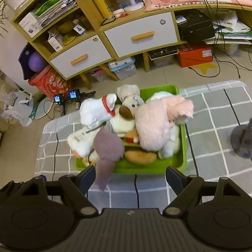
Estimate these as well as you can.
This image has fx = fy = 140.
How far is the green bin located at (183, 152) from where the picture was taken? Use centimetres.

24.5 centimetres

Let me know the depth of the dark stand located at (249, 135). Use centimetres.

19.9 centimetres

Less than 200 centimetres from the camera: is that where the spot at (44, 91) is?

Yep

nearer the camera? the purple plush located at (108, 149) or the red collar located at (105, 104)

The purple plush

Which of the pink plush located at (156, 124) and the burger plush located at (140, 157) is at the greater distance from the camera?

The burger plush

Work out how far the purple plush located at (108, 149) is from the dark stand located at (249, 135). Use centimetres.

27.8 centimetres

